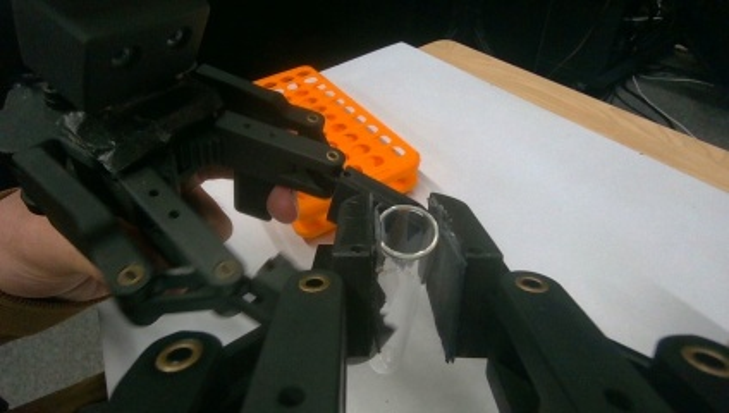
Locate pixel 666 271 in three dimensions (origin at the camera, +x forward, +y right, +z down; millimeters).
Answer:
(278, 227, 49)

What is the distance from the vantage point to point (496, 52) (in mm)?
1550

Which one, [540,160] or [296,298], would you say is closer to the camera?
[296,298]

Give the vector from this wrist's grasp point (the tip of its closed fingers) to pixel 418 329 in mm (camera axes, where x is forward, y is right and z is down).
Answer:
(152, 30, 81)

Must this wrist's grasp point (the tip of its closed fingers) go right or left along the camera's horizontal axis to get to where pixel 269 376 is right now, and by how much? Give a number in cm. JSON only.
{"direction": "left", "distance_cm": 2.1}

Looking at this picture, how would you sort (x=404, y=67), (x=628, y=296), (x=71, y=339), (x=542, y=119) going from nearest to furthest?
(x=628, y=296)
(x=542, y=119)
(x=404, y=67)
(x=71, y=339)

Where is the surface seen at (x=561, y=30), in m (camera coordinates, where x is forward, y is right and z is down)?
(1.360, 0.723, -0.645)

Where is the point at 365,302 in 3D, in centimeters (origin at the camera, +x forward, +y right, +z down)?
(7.6, 0.0, 1.9)

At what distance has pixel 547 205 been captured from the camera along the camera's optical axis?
336mm

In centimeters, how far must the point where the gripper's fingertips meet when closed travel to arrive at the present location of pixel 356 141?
25.3

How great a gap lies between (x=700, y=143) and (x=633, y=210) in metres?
0.172

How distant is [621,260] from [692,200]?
10.5 centimetres

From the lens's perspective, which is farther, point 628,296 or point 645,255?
point 645,255

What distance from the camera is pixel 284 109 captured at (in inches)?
7.08

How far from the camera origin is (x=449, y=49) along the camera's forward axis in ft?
2.059

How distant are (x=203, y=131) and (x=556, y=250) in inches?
10.91

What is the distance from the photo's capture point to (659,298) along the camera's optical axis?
0.263 m

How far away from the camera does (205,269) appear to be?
0.336ft

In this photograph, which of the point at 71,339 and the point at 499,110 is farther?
the point at 71,339

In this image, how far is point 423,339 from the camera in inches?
10.20

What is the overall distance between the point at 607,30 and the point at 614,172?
1304 mm

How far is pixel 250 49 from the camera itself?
1.016 metres

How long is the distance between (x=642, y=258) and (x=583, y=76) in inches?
57.00

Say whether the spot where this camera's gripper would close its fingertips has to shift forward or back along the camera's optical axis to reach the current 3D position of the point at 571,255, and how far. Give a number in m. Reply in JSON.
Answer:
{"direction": "forward", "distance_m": 0.184}

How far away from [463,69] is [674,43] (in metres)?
1.775

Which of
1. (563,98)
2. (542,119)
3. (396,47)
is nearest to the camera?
(542,119)

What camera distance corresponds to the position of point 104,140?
0.370ft
